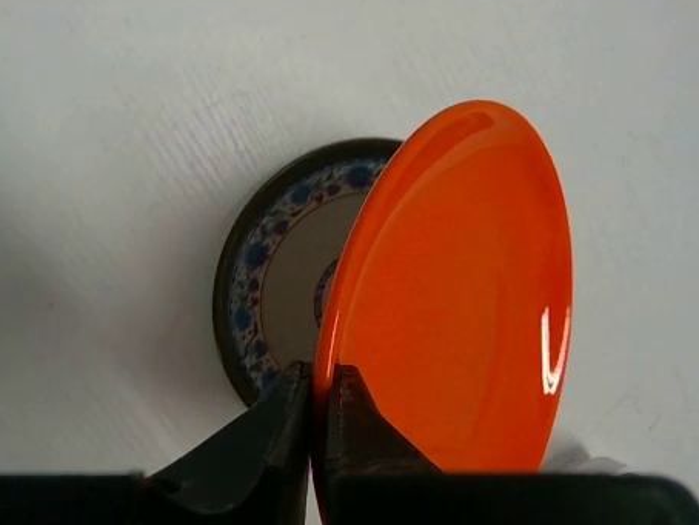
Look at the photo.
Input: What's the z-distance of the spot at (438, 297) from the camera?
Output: Its depth is about 19.3 cm.
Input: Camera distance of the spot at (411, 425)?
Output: 19.2 cm or so.
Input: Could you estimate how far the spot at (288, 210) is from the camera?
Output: Close to 27.3 cm.
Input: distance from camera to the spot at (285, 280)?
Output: It's about 28.0 cm away.
